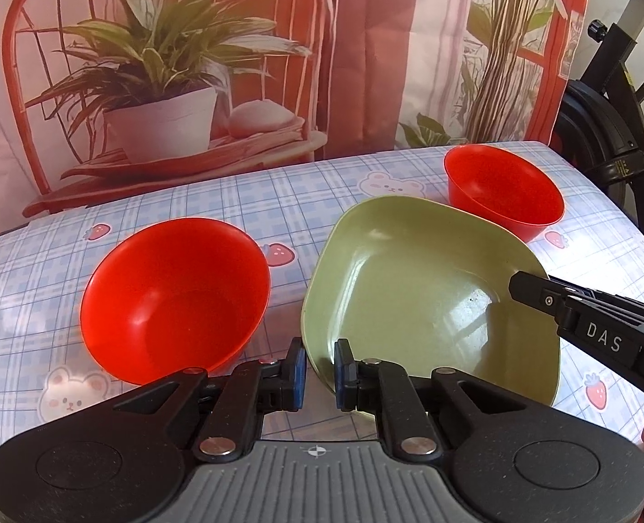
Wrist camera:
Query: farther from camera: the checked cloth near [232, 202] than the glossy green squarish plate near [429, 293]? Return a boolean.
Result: true
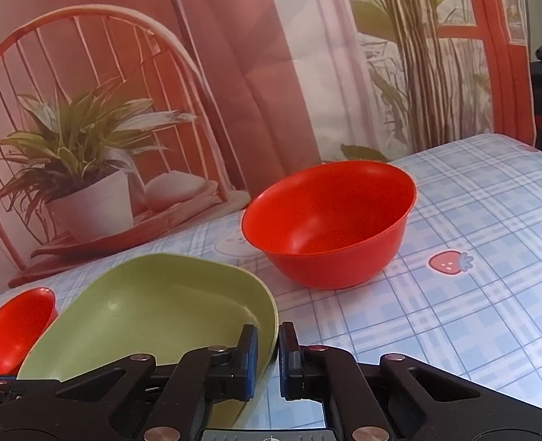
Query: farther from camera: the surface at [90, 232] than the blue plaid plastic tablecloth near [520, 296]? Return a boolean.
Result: true
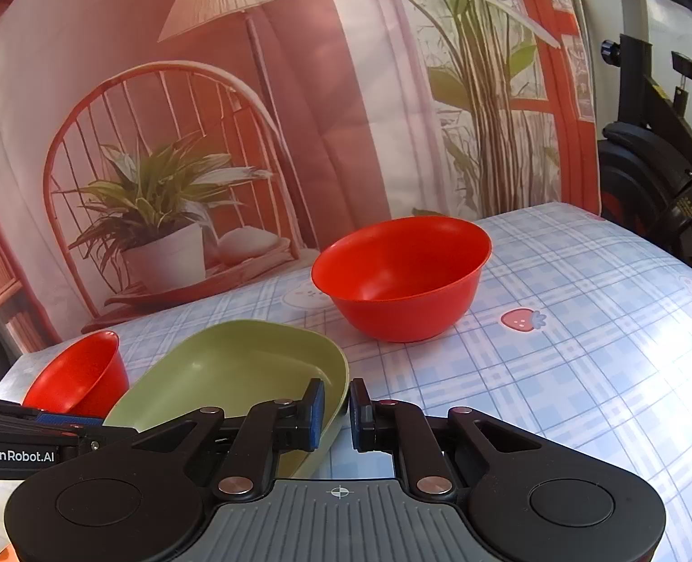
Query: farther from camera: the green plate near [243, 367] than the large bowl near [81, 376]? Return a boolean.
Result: false
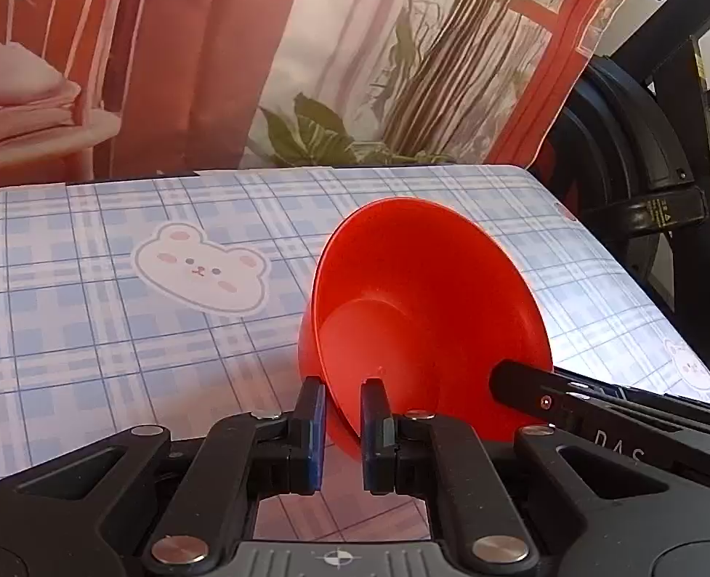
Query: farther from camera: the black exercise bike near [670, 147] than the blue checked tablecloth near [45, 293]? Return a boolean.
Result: true
